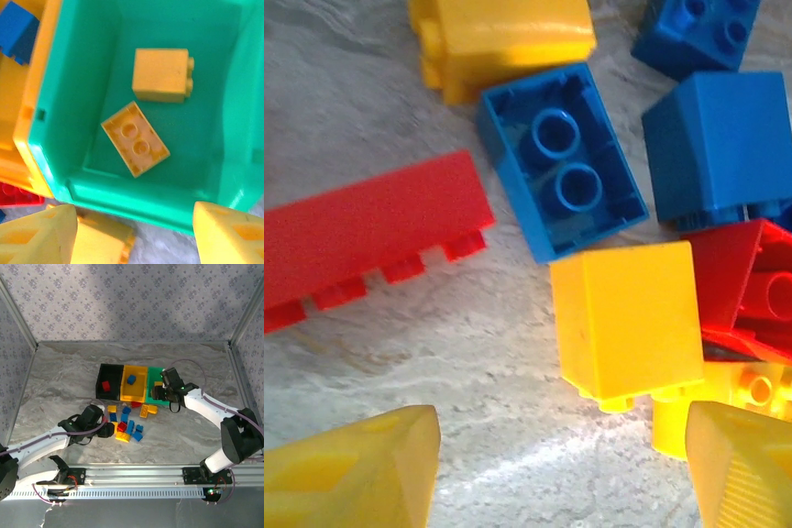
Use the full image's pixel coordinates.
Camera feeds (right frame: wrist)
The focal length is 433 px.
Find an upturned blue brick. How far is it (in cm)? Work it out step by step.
Location: (566, 159)
Endpoints: (524, 78), (592, 244)
Size in the image = sqrt((592 - 524)^2 + (244 - 78)^2) = 179 px
Physical size ≈ 4.8 cm
Distance from the camera = focal length * physical size / size in the image = 433 * 4.8 / 179 = 11.6 cm
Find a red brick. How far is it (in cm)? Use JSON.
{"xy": [769, 292], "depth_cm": 12.1}
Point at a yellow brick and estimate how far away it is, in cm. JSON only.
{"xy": [628, 319], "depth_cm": 11.0}
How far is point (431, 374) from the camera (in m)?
0.127
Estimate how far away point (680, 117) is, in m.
0.128
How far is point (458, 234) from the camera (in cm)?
10.0
